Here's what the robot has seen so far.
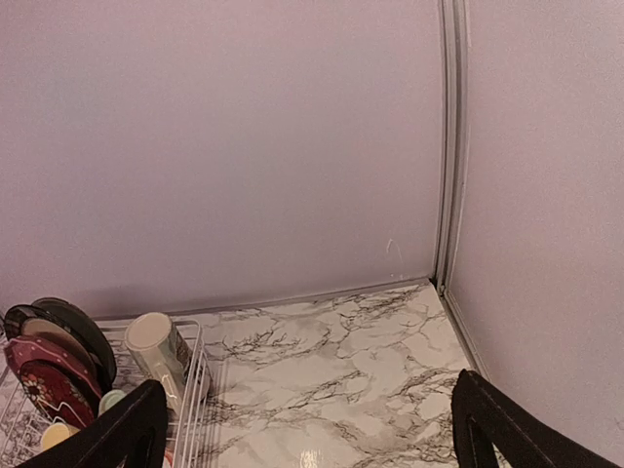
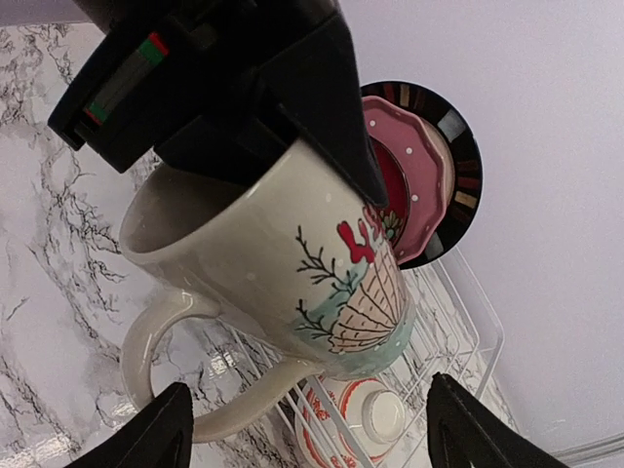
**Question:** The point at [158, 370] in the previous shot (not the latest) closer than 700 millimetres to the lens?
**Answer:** yes

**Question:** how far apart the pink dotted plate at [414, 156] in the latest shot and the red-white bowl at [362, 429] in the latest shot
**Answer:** 266 millimetres

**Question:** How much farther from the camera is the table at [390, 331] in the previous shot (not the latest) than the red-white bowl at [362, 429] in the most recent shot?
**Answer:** 307 millimetres

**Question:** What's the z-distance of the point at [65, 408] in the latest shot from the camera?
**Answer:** 185 millimetres

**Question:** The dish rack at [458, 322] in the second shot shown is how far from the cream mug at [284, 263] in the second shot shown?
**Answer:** 560 millimetres

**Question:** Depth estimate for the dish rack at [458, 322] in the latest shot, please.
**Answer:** 552 millimetres

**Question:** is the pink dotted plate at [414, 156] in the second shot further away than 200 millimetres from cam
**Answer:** yes

